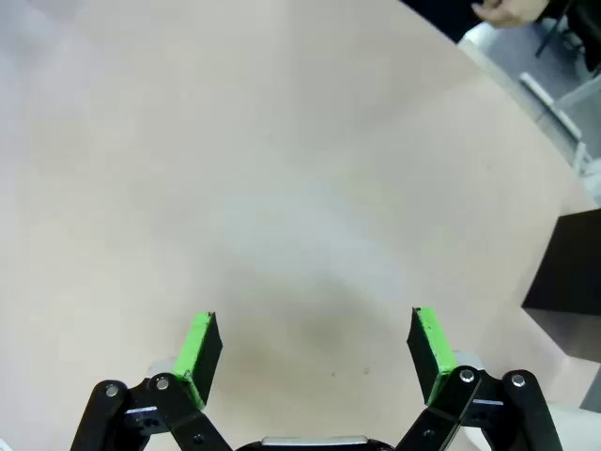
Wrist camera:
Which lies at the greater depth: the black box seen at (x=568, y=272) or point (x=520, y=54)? point (x=520, y=54)
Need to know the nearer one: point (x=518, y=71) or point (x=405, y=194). point (x=405, y=194)
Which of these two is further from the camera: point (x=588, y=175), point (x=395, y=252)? point (x=588, y=175)
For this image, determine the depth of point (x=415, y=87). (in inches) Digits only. 11
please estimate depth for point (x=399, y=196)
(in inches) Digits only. 11
